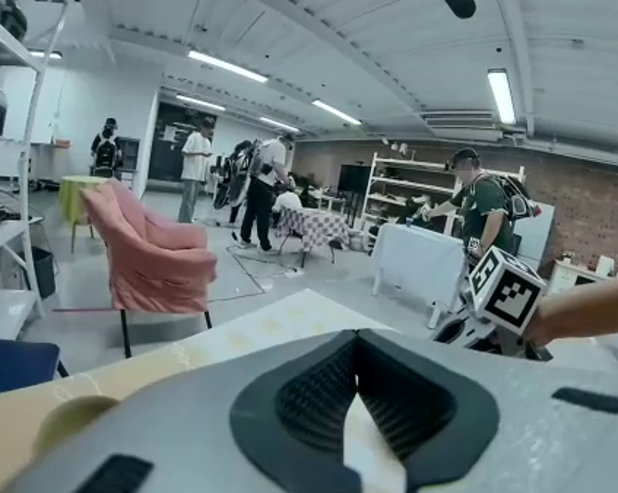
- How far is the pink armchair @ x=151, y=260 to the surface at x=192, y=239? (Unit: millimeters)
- 545 millimeters
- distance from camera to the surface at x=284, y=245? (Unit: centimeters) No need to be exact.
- 351 centimeters
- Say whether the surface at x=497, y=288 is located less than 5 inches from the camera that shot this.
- No
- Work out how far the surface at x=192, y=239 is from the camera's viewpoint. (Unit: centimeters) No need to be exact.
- 150 centimeters
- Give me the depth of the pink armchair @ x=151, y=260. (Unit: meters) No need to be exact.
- 0.97 meters
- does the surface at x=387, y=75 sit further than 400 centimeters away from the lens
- No
